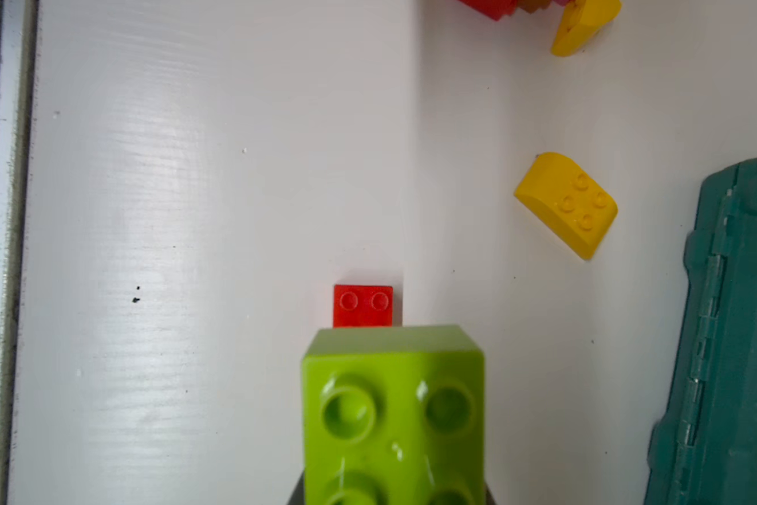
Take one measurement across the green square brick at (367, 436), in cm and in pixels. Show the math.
True span ≈ 3.1 cm
Edges: (303, 438), (483, 434)
Apparent span = √((483 - 303)² + (438 - 434)²) = 180 px
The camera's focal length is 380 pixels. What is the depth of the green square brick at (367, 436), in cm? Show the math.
Distance from the camera = focal length × true span / apparent span = 380 × 3.1 / 180 = 6.5 cm
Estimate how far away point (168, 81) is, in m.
0.203
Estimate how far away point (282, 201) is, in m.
0.214
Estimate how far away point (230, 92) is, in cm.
20.9
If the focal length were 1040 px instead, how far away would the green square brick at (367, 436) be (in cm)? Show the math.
Distance from the camera = focal length × true span / apparent span = 1040 × 3.1 / 180 = 17.9 cm
